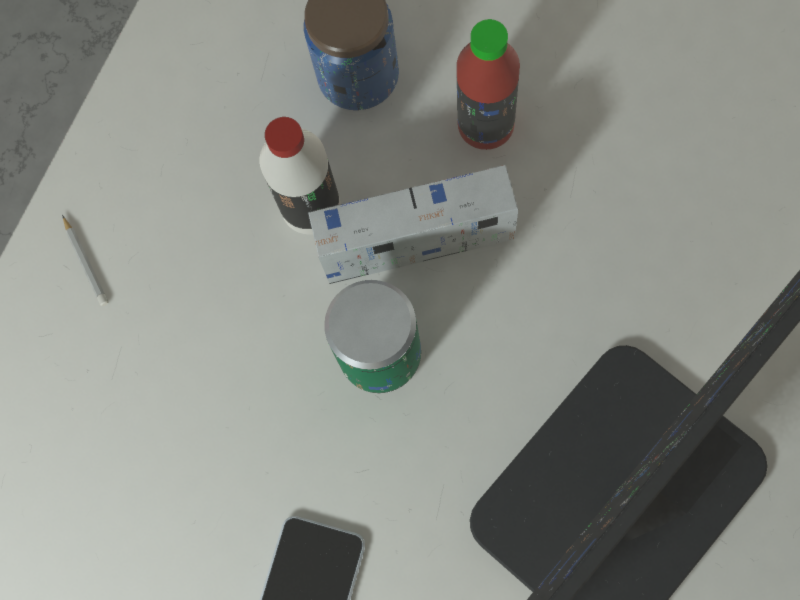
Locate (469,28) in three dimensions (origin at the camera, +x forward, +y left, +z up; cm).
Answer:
(109.7, -6.7, 26.1)

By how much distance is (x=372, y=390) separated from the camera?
99.2 centimetres

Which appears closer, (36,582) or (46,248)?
(36,582)

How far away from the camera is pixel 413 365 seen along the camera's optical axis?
974mm

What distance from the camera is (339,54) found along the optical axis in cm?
97.6

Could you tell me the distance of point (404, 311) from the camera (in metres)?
0.91

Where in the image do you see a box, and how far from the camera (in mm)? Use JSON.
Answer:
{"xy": [415, 224], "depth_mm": 961}

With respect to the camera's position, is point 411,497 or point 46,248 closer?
point 411,497

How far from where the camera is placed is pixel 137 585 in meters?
0.97

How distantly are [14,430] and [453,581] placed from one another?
1.349 feet

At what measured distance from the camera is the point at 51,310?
1045 millimetres

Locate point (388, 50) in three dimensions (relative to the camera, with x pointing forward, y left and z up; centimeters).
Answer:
(100.5, 1.0, 22.0)

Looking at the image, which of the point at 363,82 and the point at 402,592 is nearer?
the point at 402,592

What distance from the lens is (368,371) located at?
914 mm

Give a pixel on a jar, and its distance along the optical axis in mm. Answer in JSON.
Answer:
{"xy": [352, 50], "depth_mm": 970}

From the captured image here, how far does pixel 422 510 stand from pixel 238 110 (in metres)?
0.42

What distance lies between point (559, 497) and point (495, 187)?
10.54 inches

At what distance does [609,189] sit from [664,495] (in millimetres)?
415

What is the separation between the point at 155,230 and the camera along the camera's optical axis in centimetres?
106.0
